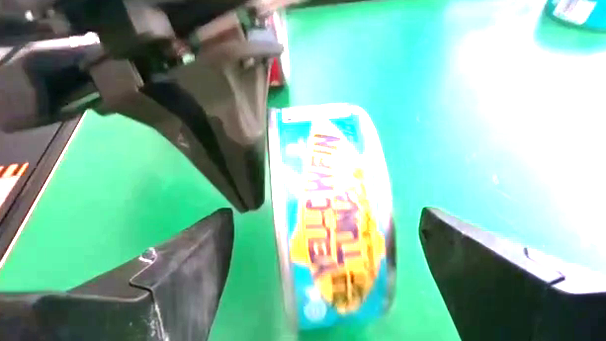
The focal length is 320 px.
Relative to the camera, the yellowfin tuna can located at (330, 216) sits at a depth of 9.8 cm.
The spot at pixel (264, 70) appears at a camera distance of 15.4 cm.
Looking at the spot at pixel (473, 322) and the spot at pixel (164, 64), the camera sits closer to the spot at pixel (473, 322).
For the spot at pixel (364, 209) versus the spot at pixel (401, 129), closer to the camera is the spot at pixel (364, 209).
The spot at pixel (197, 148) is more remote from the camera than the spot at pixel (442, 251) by 5.0 cm.
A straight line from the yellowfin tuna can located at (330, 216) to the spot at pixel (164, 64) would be 9.3 cm long.
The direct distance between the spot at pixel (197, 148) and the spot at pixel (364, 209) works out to 8.2 cm.
